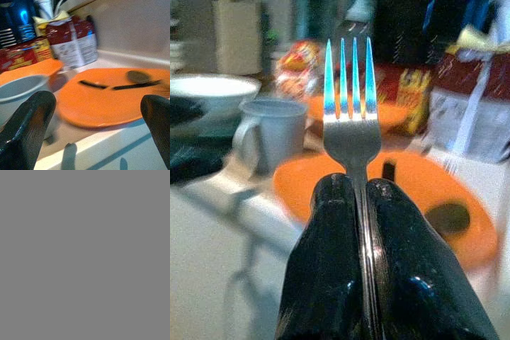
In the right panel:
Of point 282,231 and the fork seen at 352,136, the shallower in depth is the fork seen at 352,136.
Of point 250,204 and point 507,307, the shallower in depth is point 507,307.
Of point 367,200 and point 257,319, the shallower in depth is point 367,200.
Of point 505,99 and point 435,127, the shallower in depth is point 505,99.
